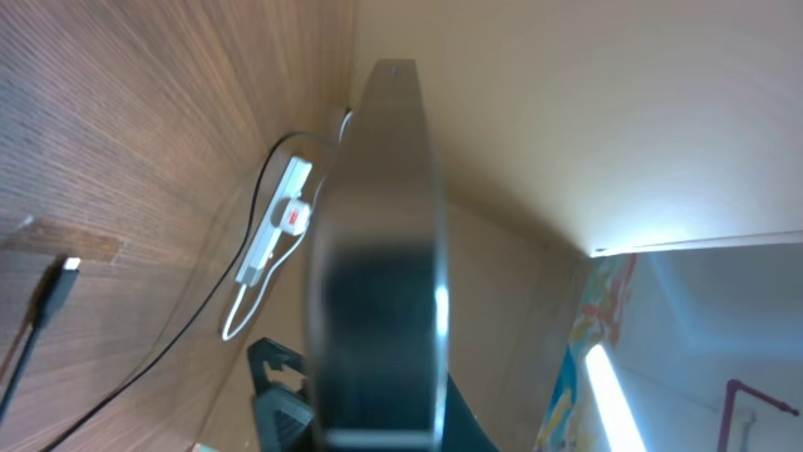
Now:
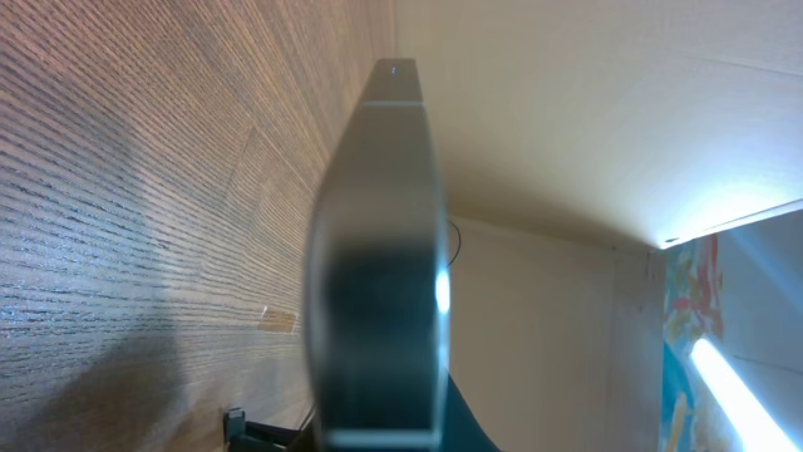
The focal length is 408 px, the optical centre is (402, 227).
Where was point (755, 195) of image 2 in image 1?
[695, 223]
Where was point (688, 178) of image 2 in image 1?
[639, 190]
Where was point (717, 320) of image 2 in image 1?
[615, 331]
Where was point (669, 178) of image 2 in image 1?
[620, 186]
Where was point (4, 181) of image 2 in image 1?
out of view
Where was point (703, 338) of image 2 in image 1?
[599, 344]
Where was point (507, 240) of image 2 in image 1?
[444, 213]
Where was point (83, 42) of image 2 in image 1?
out of view
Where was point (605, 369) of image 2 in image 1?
[507, 361]
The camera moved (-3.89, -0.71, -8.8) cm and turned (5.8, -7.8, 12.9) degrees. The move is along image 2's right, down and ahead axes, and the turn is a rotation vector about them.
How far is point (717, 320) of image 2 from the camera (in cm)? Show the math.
Same point in image 1: (615, 331)
Lens distortion: small
Corrected for the turn = (615, 331) rotated by (-5.8, 7.8, -12.9) degrees = (724, 324)
Parallax in x = 724 - 717 = 7 px, too small to triangulate
Depth ≈ 250.7 cm
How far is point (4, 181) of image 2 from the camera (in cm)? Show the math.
Same point in image 1: out of view, so can't triangulate
Depth ≈ 9.8 cm
